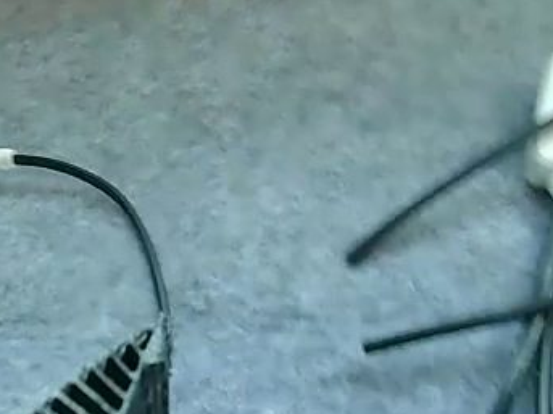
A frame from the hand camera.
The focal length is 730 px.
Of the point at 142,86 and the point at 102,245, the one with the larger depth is the point at 142,86.
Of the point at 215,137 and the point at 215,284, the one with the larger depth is the point at 215,137.
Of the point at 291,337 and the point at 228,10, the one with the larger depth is the point at 228,10.
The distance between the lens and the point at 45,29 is 36.0 cm.
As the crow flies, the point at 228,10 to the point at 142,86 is 6.3 cm.
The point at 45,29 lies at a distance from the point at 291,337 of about 21.6 cm.
